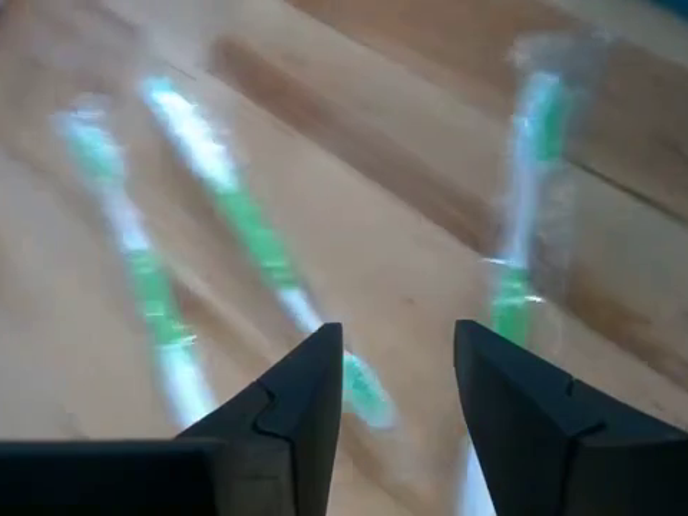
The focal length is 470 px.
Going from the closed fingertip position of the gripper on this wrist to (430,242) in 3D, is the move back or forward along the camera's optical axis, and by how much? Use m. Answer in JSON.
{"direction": "forward", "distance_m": 0.072}

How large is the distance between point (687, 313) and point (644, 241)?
1.07 inches

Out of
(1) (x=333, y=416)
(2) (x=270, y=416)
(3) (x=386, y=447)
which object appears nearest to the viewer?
(2) (x=270, y=416)

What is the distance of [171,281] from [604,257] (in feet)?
0.612

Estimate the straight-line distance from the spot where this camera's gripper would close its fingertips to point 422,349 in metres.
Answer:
0.076

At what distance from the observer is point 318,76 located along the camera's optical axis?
20.0 cm

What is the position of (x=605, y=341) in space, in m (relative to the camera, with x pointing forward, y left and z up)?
(0.157, -0.091, -0.029)

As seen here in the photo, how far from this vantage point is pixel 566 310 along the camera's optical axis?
0.532 ft

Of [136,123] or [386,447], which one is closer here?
[386,447]

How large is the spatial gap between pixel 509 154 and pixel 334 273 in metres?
0.083

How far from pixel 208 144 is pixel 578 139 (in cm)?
15.7

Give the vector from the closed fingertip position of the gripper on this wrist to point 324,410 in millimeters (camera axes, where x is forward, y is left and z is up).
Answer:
(-31, 18, -7)

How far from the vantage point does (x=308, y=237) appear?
200mm

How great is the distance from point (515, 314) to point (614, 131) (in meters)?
0.073

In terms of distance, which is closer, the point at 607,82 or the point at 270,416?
the point at 270,416

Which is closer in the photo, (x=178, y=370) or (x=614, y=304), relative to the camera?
(x=614, y=304)

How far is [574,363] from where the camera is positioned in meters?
0.161

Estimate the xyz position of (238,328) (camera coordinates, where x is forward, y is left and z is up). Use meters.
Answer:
(0.211, 0.047, -0.032)

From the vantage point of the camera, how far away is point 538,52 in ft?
0.550

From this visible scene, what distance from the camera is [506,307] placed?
0.165m

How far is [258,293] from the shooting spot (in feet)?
0.682

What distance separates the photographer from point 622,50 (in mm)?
157

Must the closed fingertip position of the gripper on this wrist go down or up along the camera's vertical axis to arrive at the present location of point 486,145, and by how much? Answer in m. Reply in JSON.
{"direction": "up", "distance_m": 0.061}

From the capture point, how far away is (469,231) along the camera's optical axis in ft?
0.575

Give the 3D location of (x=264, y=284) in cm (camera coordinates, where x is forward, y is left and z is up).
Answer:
(20.7, 3.5, -1.2)

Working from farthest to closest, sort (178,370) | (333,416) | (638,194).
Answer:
(178,370)
(638,194)
(333,416)

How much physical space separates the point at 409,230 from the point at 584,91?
3.16 inches
